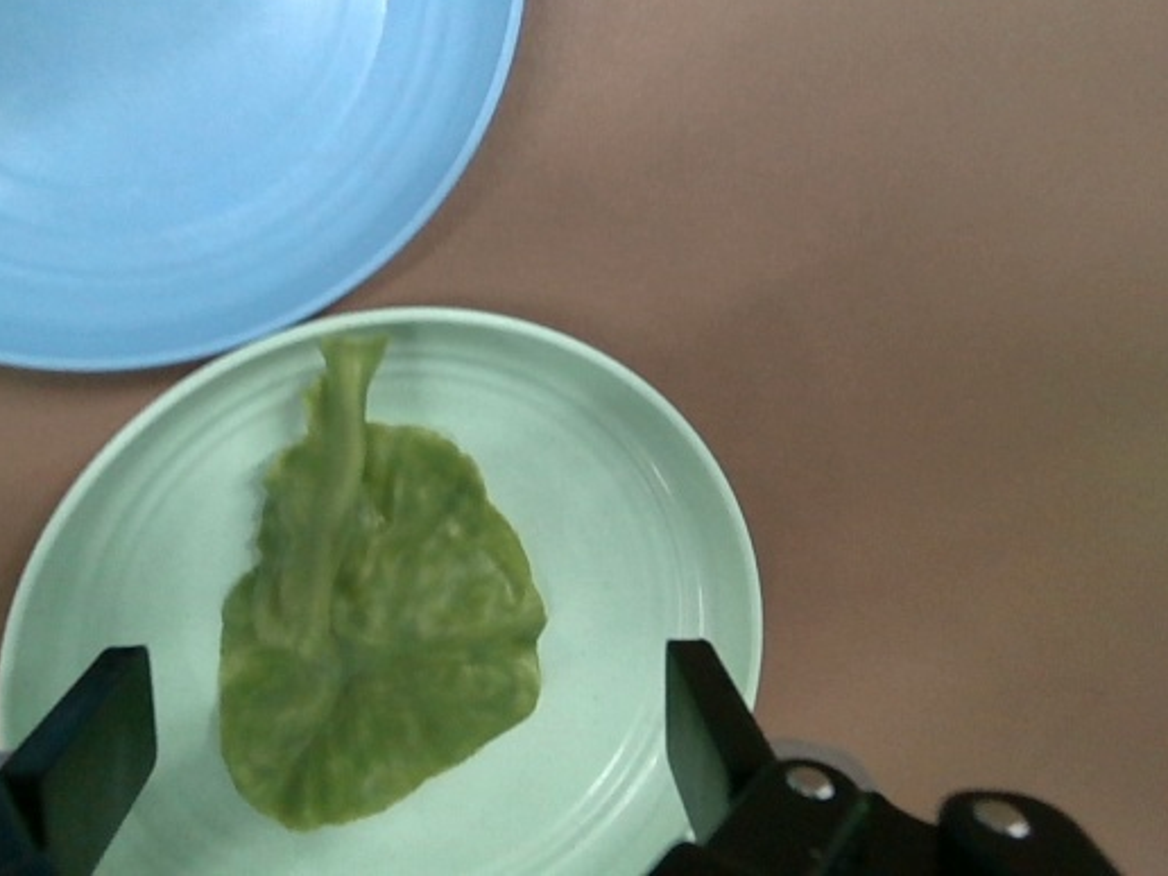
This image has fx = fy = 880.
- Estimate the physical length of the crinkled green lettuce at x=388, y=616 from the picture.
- It's about 12.7 cm long.
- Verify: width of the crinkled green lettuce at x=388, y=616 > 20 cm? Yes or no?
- no
